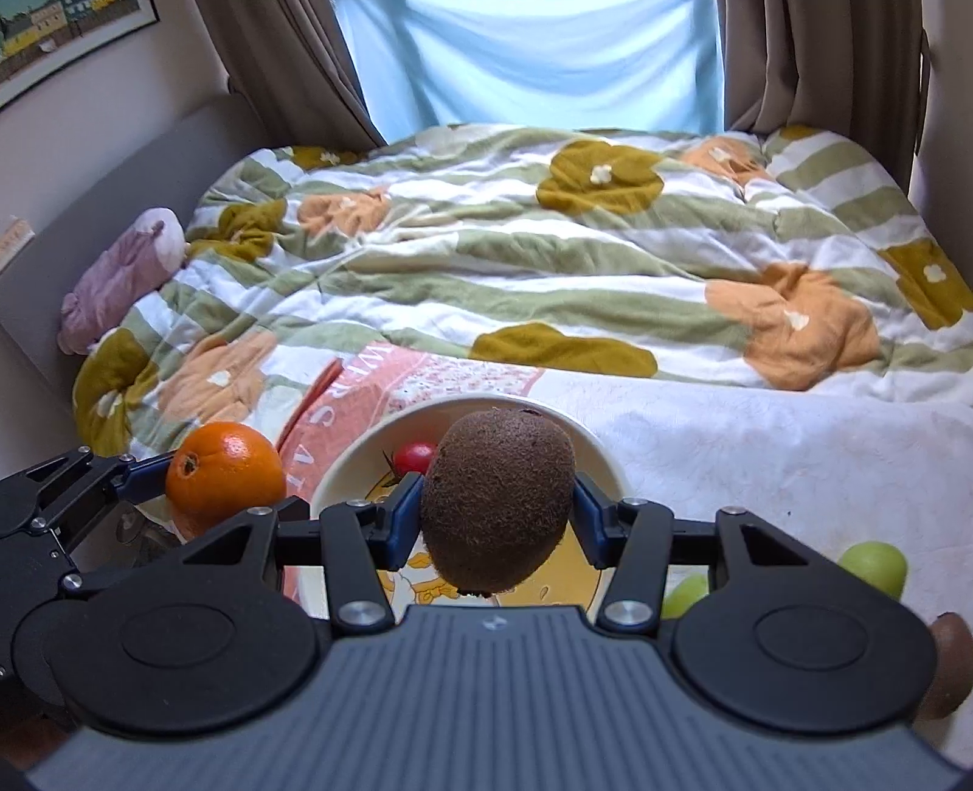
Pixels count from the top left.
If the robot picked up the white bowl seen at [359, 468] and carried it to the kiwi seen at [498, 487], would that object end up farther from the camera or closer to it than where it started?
closer
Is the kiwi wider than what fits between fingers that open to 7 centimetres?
no
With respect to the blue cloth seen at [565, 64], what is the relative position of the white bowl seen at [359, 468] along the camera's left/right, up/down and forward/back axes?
left 31 centimetres / down 99 centimetres / back 83 centimetres
